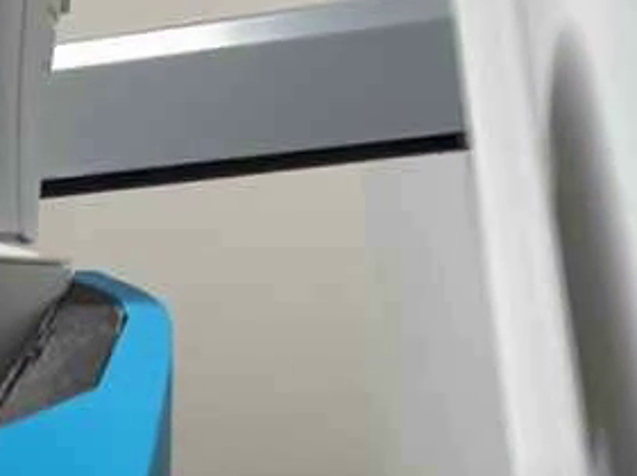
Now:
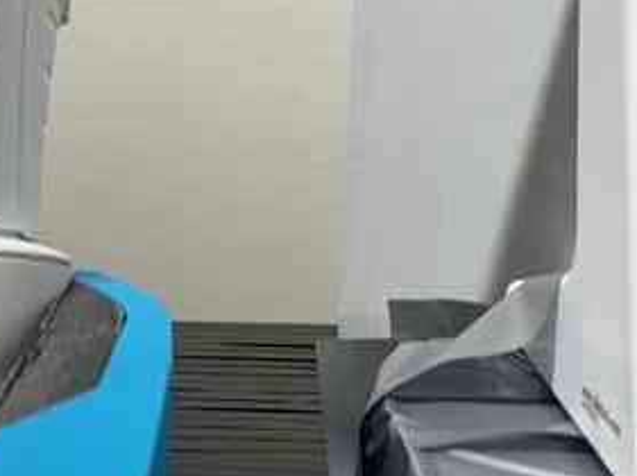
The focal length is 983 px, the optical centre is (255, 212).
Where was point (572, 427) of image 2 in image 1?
out of view
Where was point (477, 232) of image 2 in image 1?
out of view
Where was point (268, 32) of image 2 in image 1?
[319, 301]
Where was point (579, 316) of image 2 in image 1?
out of view
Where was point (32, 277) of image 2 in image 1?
on the gripper
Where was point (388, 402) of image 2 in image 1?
out of view
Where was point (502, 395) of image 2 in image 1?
out of view
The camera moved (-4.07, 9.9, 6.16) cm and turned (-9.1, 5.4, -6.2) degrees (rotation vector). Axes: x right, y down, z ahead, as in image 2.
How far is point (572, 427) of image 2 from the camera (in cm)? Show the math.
Same point in image 1: out of view, so can't triangulate
Depth by eye ≈ 23.8 cm
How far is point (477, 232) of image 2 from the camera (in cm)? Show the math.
Same point in image 1: out of view, so can't triangulate
Depth by eye ≈ 38.0 cm
